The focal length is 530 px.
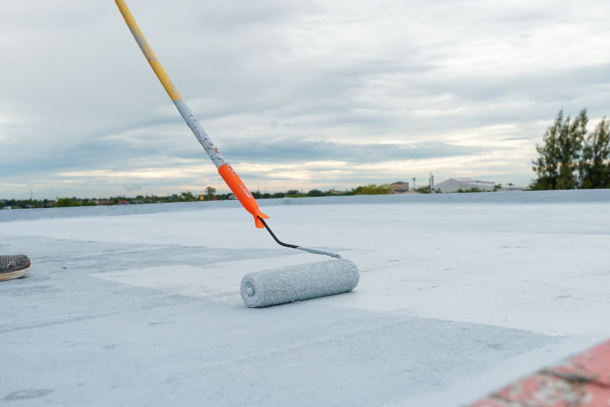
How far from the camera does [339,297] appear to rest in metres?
2.24

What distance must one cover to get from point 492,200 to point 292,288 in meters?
10.2

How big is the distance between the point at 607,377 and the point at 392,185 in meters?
20.1

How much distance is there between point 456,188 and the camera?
37.3 metres

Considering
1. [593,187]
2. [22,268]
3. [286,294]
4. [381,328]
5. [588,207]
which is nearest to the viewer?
[381,328]

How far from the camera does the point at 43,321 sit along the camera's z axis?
1.95m

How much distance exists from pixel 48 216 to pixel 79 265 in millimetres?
8226

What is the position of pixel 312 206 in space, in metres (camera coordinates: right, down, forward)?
(0.18, 0.08, 13.21)

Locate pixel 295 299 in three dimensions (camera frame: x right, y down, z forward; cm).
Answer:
(-4, 39, 214)

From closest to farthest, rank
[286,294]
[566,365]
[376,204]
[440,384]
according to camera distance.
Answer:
[566,365]
[440,384]
[286,294]
[376,204]

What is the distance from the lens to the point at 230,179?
2.77 meters

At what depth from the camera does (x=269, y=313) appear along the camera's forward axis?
6.46ft

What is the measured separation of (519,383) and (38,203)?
1264cm

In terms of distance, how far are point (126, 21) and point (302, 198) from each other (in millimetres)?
12075

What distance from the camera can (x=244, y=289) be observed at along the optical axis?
207 centimetres

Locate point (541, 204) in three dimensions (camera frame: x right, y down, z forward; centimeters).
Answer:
(446, 2, 996)

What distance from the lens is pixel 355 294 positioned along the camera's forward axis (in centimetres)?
226

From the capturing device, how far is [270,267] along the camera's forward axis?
3.10m

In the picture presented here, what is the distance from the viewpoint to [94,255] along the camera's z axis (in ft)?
13.2

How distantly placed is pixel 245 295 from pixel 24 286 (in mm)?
1364

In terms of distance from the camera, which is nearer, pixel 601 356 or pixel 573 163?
pixel 601 356

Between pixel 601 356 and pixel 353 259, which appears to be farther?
pixel 353 259

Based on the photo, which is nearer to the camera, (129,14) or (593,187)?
(129,14)
